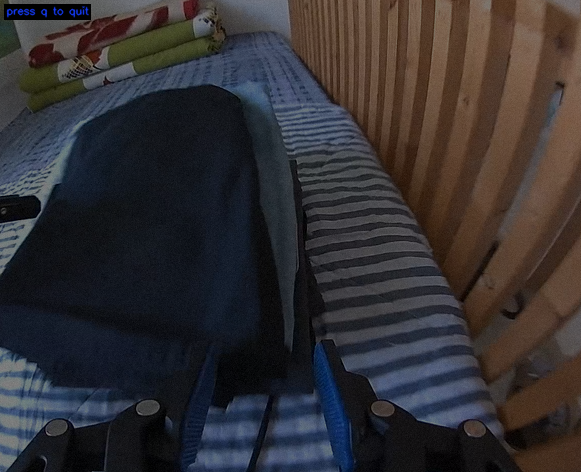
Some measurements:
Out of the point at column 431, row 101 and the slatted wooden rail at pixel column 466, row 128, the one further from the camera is the point at column 431, row 101.
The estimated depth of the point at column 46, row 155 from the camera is 62.0 centimeters.
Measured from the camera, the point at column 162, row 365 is 14.5 centimeters away.
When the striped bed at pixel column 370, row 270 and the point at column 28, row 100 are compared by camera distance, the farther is the point at column 28, row 100.
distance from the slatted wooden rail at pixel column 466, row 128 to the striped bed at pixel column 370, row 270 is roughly 15.7 centimeters
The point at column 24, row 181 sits 54.7 centimeters from the camera.
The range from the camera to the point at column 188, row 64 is 97.1 centimeters.
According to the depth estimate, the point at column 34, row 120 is 90.5 centimeters from the camera.
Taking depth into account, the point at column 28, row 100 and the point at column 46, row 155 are 66.3 centimeters apart.
